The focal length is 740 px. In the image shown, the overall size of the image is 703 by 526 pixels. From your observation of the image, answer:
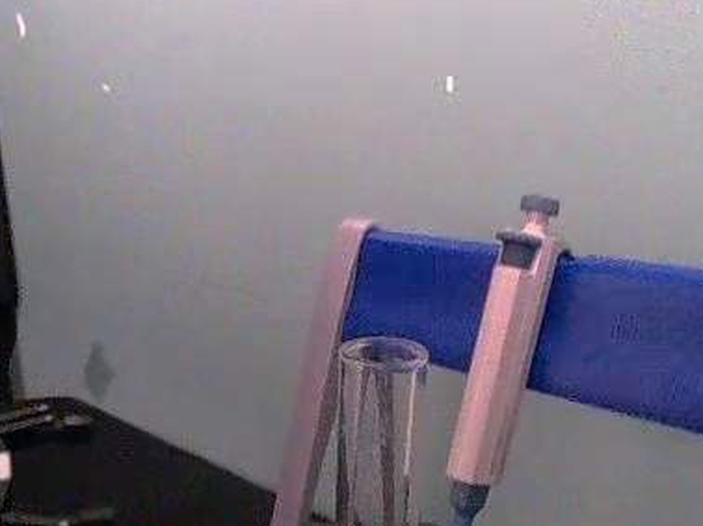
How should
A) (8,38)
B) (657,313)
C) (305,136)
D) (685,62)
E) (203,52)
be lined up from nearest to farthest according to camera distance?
1. (657,313)
2. (685,62)
3. (305,136)
4. (203,52)
5. (8,38)

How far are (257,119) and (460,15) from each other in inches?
8.34

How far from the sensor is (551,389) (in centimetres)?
33.9

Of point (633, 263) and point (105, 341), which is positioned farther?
point (105, 341)

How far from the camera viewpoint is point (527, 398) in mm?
490

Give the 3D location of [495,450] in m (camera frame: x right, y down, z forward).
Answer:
(0.066, 0.086, 0.331)

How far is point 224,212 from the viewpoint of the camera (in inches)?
26.93

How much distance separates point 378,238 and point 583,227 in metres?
0.130

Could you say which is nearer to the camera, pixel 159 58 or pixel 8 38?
pixel 159 58

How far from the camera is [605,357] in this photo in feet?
1.069

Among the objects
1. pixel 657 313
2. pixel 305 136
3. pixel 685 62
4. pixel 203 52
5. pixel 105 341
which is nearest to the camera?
pixel 657 313

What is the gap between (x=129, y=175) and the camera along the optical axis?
77.8cm

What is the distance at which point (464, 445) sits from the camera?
1.086 feet

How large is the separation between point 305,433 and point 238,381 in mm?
297

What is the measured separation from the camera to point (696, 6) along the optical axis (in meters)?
0.404

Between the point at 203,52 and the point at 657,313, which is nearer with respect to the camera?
the point at 657,313

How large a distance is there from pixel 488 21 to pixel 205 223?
1.108 feet

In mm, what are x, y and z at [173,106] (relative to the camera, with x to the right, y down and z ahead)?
(-171, -150, 715)

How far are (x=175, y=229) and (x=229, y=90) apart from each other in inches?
6.18

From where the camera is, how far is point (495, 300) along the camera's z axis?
332 millimetres

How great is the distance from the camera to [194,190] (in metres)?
0.710

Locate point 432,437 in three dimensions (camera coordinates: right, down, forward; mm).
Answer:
(61, 132, 548)

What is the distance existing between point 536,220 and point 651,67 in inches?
5.83
